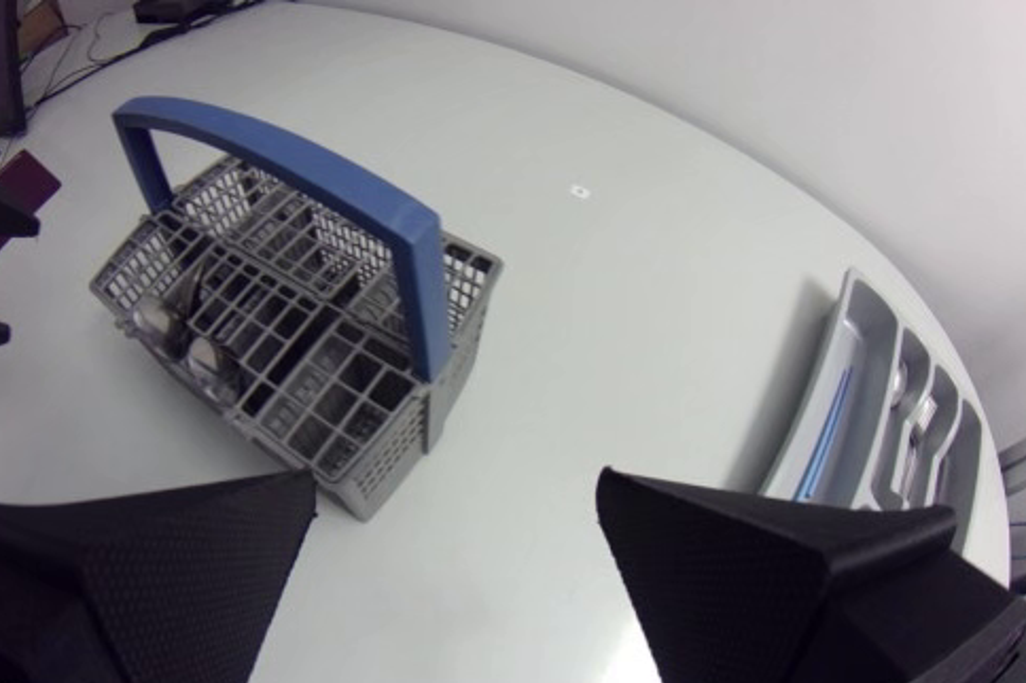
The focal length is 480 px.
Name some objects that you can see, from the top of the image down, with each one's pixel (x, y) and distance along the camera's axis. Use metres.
1. gray dishwasher cutlery basket: [312, 302]; 0.238 m
2. metal spoon: [213, 370]; 0.195 m

